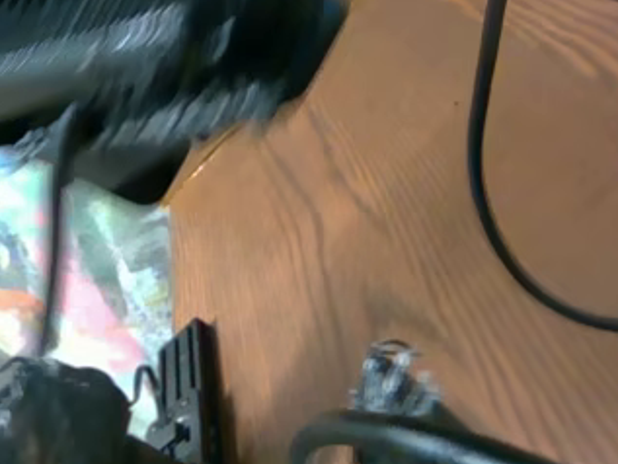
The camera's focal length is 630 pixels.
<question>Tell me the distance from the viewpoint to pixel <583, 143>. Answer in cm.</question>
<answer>44.2 cm</answer>
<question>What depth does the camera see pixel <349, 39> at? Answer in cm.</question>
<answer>81.5 cm</answer>
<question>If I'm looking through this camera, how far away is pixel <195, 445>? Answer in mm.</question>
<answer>74 mm</answer>
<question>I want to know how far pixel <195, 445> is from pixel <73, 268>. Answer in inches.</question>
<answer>40.3 in</answer>
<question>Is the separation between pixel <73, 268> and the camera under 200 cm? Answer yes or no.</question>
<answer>yes</answer>
